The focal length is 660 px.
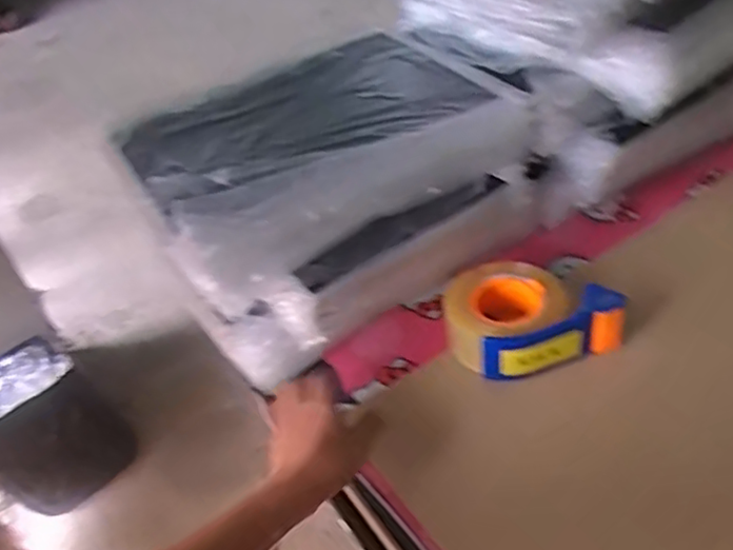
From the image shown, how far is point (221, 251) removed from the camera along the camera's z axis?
0.600m

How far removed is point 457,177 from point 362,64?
24.1cm

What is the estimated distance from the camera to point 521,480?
0.580 m

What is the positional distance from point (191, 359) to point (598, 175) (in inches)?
57.30

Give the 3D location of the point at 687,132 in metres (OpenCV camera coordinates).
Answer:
(0.409, -0.182, 0.848)

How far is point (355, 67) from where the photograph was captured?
0.844 metres

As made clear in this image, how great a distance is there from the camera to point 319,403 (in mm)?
562

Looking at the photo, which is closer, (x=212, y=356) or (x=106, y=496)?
(x=106, y=496)

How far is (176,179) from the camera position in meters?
0.644

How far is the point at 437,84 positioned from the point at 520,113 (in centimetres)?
11.1

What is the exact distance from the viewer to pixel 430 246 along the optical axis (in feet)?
2.276

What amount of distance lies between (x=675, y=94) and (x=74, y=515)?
170.4 cm

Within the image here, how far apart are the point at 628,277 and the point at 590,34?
0.259 m

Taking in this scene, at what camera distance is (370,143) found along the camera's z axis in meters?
0.697

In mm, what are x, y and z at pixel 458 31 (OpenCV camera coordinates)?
(125, -330, 899)

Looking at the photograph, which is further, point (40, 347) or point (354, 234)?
point (40, 347)

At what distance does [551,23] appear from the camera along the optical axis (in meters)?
0.676

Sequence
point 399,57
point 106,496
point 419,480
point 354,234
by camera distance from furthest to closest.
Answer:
point 106,496 → point 399,57 → point 354,234 → point 419,480

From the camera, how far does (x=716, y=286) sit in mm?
707

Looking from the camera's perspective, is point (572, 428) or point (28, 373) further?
point (28, 373)

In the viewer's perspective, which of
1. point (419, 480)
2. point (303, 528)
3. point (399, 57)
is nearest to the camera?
point (419, 480)

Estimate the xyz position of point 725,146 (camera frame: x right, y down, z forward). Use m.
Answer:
(0.492, -0.176, 0.913)

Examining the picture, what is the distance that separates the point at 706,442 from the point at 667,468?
0.046 meters
